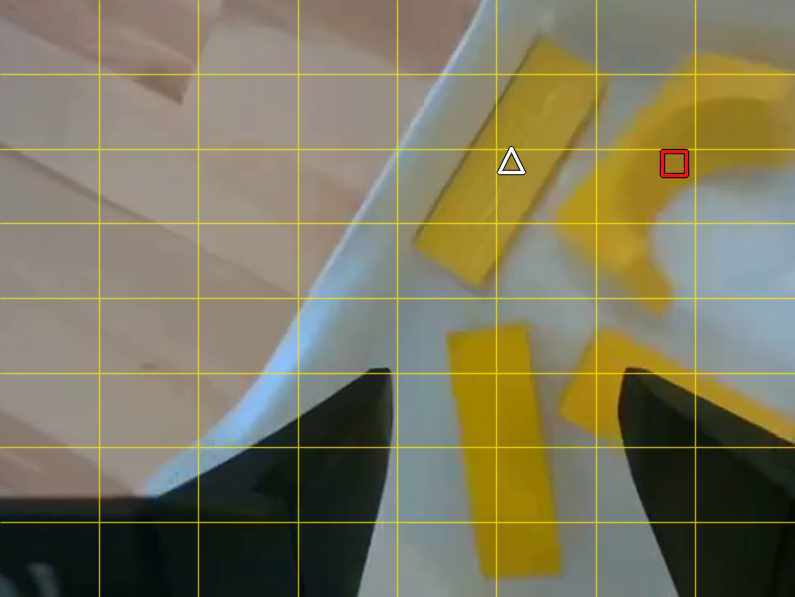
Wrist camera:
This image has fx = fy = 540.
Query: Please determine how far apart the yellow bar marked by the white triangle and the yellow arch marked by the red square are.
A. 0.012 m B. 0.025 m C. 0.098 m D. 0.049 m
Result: D.
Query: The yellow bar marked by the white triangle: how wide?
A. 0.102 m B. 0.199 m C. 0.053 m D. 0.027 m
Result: D.
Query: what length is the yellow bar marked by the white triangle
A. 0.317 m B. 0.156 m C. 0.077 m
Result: C.
